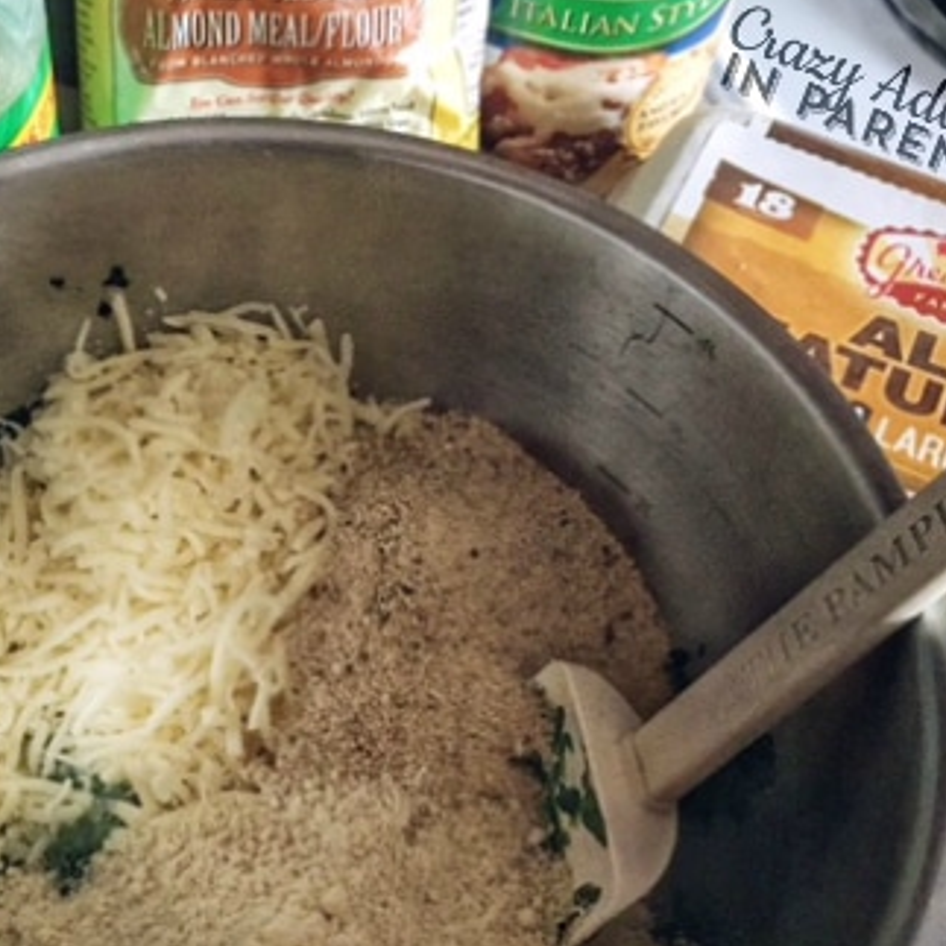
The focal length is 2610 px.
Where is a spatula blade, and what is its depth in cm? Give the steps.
Position in the image: (598, 801)
Edge pixels: (578, 666), (616, 915)
Span in the image = sqrt((616 - 578)^2 + (915 - 666)^2) = 252 px
Real span ≈ 4.8 cm
Depth = focal length * real span / span in the image = 2610 * 4.8 / 252 = 49.7 cm
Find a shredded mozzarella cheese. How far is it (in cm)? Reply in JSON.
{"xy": [115, 584], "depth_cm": 54.2}
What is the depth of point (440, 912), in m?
0.50
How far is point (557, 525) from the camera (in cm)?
54.3
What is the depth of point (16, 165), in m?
0.49
